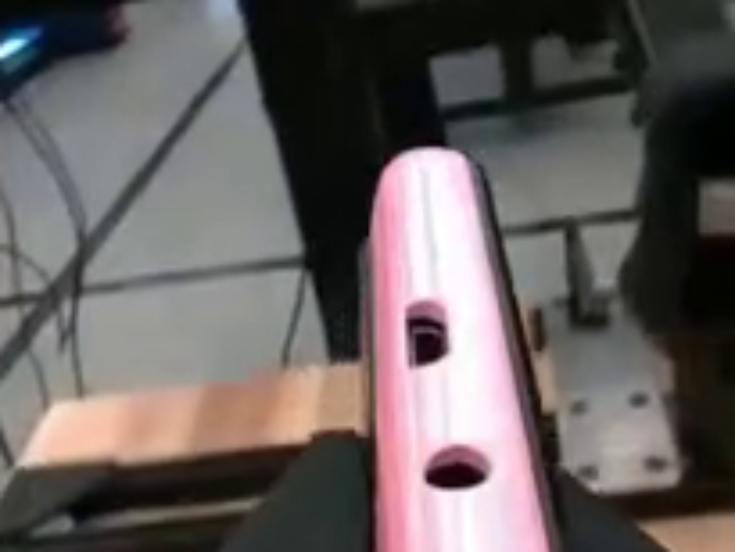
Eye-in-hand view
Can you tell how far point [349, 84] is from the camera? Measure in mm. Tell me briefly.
I'd say 788 millimeters.
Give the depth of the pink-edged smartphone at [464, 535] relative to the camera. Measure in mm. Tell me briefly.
It's about 76 millimeters away.
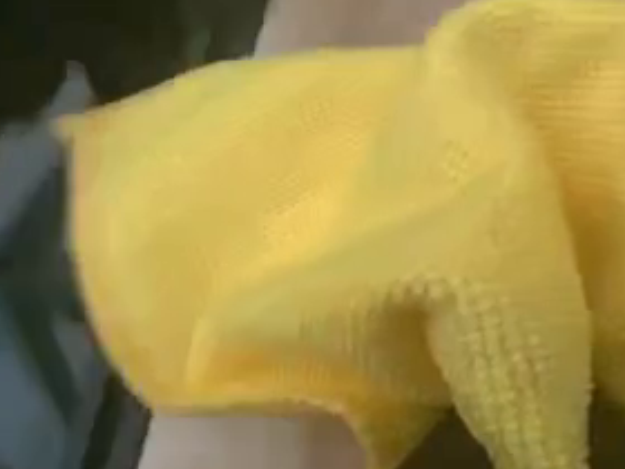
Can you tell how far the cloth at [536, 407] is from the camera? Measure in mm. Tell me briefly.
I'd say 85 millimeters.
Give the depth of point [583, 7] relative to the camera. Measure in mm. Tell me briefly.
It's about 108 millimeters away.
